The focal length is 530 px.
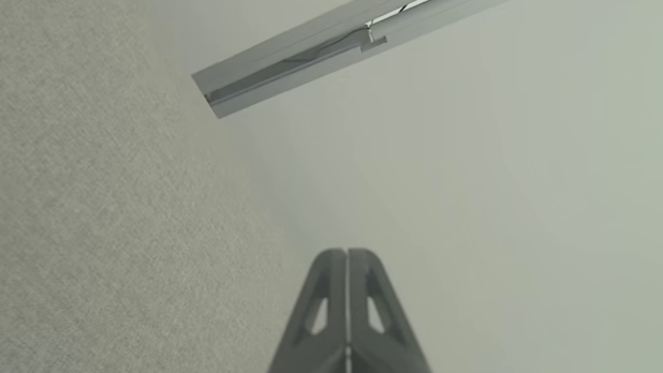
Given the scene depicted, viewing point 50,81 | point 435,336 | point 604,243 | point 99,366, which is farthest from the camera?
point 435,336

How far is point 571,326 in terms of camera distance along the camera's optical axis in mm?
871

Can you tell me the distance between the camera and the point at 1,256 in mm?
170

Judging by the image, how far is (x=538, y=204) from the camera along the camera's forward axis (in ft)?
2.50

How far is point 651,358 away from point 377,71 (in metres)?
0.70

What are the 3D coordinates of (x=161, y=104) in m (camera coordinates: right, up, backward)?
(-0.094, 0.045, -0.299)

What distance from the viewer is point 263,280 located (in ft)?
1.11

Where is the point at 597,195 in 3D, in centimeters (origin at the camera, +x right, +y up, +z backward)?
(38.1, -1.5, -74.6)

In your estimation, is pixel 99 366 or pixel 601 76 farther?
pixel 601 76

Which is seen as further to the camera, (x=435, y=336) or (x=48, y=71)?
(x=435, y=336)

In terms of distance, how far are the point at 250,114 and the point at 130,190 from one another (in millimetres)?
498

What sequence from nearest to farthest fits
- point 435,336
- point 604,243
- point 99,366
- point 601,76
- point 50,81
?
point 99,366, point 50,81, point 601,76, point 604,243, point 435,336

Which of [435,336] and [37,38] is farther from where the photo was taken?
[435,336]

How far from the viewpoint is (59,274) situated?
0.19 meters

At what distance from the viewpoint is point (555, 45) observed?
2.121 ft

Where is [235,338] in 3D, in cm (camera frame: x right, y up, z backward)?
(-5.1, -8.1, -28.2)

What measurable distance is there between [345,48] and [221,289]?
0.45m

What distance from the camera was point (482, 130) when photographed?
71.2 centimetres

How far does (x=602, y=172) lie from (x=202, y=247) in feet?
2.08

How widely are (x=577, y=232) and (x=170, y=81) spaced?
0.67 metres

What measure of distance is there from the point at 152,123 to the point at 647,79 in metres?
0.63

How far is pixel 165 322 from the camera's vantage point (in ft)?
0.76

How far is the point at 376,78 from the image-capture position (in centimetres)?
68.8
